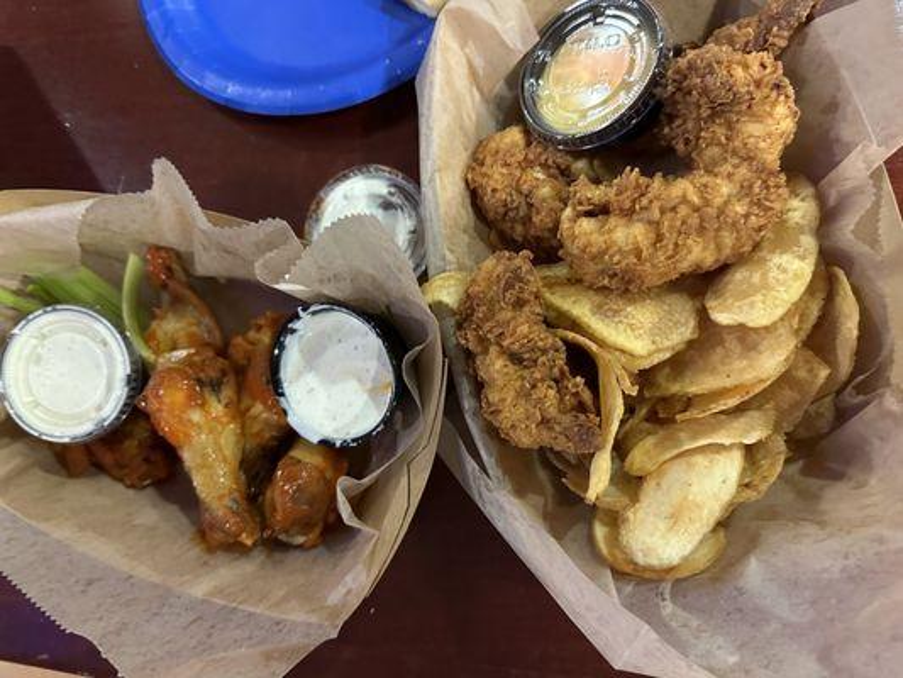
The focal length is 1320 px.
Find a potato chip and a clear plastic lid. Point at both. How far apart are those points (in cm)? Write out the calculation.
Potato chip: pixel (739, 350), depth ≈ 56.4 cm
Clear plastic lid: pixel (376, 204), depth ≈ 66.3 cm
Difference across the image ≈ 17.6 cm
Depth difference = 66.3 − 56.4 = 9.9 cm
Distance = √(difference across the image² + depth difference²) = √(17.6² + 9.9²) = 20.2 cm
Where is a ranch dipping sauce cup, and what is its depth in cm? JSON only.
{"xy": [336, 375], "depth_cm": 59.2}
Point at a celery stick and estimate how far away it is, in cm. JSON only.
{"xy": [134, 307], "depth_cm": 62.8}
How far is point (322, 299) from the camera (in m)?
0.590
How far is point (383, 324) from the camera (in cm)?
59.6
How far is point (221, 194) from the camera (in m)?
0.686
